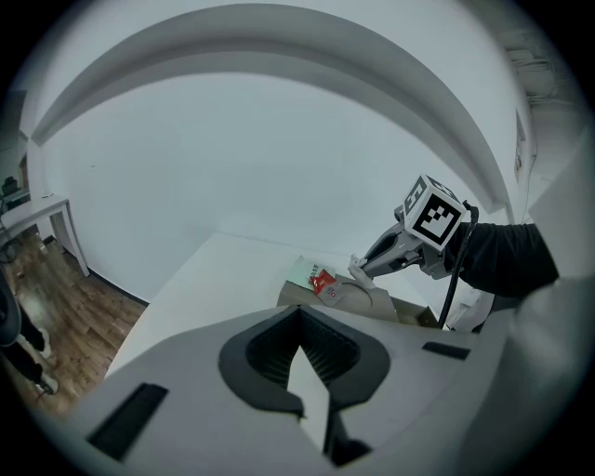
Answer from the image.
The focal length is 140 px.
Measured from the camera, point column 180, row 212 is 44 centimetres away.
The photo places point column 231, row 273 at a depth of 33 centimetres.
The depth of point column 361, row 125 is 37 centimetres.
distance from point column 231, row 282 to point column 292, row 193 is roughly 32 centimetres
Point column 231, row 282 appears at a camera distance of 31 centimetres.
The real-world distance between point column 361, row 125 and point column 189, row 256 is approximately 84 centimetres.
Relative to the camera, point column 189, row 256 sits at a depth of 52 centimetres.
